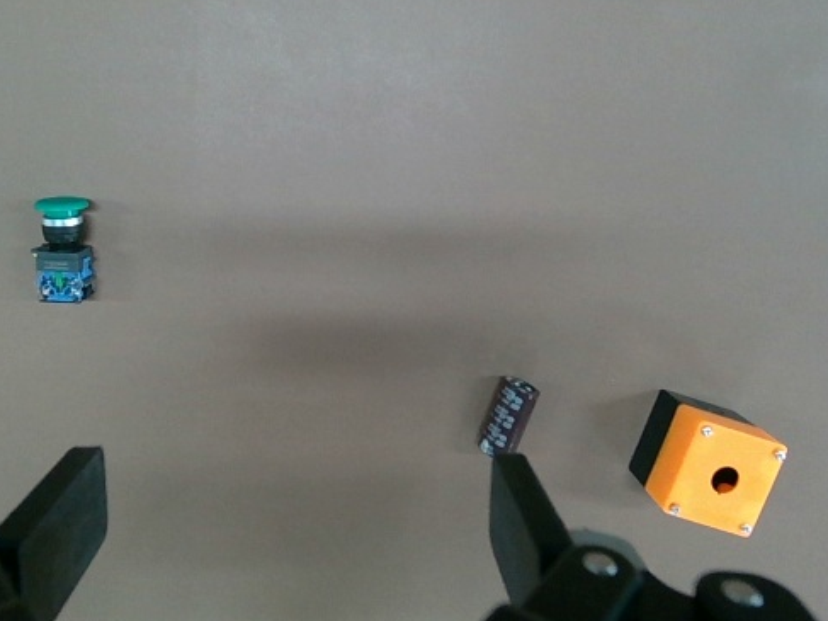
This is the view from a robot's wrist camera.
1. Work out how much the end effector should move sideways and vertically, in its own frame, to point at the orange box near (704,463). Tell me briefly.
You'd move 0.280 meters to the right and 0.152 meters down.
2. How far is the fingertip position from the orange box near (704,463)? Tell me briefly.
It measures 0.442 meters.
